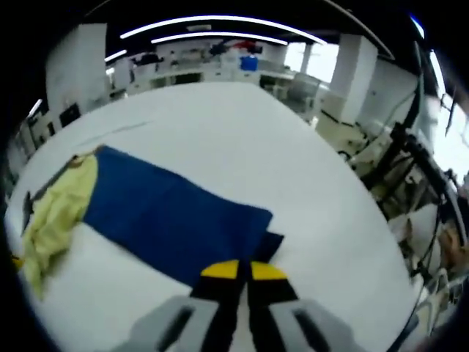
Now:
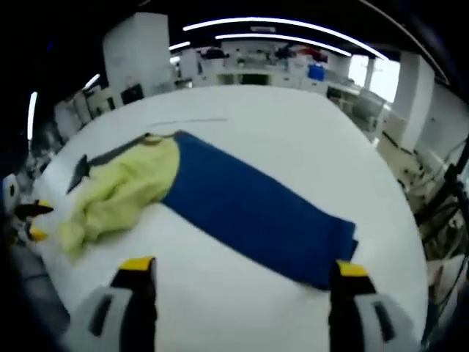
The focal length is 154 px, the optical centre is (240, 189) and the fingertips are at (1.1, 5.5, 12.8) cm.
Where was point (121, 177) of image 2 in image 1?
[49, 204]
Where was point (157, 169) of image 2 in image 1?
[77, 189]
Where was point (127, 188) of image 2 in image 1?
[52, 213]
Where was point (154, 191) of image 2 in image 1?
[74, 210]
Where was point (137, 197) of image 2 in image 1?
[60, 220]
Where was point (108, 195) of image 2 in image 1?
[42, 222]
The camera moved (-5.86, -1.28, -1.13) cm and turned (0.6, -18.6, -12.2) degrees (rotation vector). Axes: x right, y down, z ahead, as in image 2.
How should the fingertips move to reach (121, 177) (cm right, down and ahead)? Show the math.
Same point in image 1: (49, 204)
Lens distortion: too large to triangulate
Estimated depth ~ 21.8 cm
Right of the camera ~ -21.6 cm
Down from the camera ~ -2.3 cm
Offset = (right, down, depth) - fingertips = (-21.6, -2.3, 21.8) - (1.1, 5.5, 12.8) = (-22.7, -7.8, 9.0) cm
Is that point where the fingertips would close? no
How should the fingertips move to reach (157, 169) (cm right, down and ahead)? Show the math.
Same point in image 1: (77, 189)
Lens distortion: too large to triangulate
Estimated depth ~ 23.7 cm
Right of the camera ~ -14.2 cm
Down from the camera ~ -3.4 cm
Offset = (right, down, depth) - fingertips = (-14.2, -3.4, 23.7) - (1.1, 5.5, 12.8) = (-15.3, -8.9, 10.9) cm
Is that point where the fingertips would close? no
